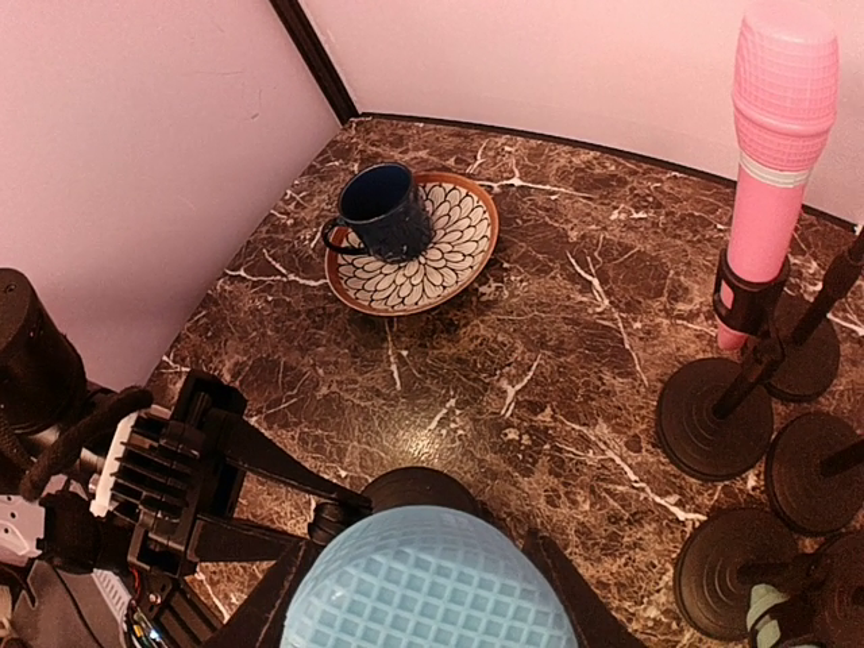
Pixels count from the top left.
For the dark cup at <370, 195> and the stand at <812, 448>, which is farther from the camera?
dark cup
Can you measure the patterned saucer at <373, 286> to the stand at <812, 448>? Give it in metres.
0.477
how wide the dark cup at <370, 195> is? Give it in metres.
0.102
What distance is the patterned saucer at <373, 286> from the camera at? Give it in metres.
0.524
